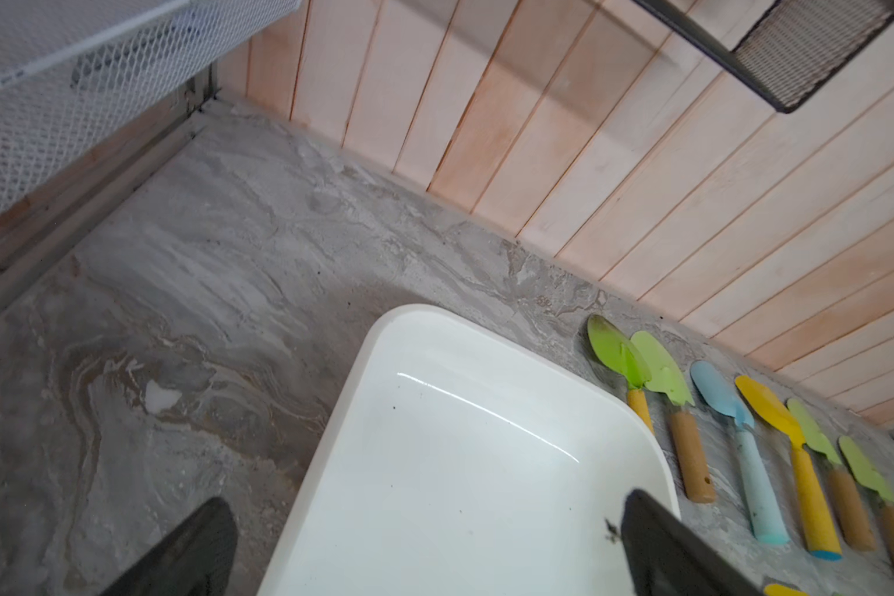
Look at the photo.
**Question:** which way to nudge the arm for the white storage box at (455, 477), left or right
Return JSON.
**Answer:** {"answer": "right"}

**Question:** If we only count the gripper's forward direction, how far is the white storage box at (455, 477) from the fingertips? Use cm. Return JSON.
**Answer:** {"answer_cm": 13.5}

